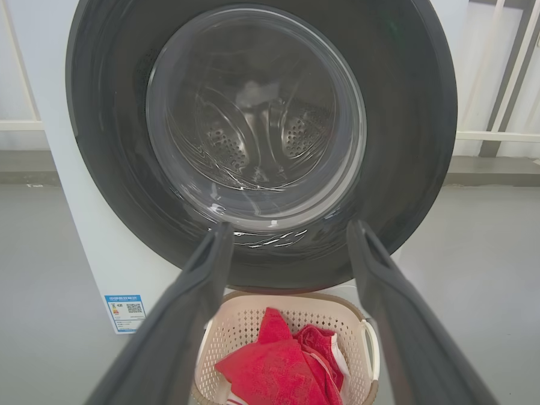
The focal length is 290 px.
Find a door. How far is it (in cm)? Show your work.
Location: (416, 123)
Edges: (74, 131), (455, 131)
Size in the image = 455 − 74 = 381 px
Actual size ≈ 45.7 cm
Distance = focal length × actual size ÷ size in the image = 290 × 45.7 ÷ 381 = 34.8 cm
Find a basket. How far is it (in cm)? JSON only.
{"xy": [242, 301], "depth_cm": 55.6}
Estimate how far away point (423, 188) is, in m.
0.344
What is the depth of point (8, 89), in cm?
105.2
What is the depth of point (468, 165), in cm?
151.5
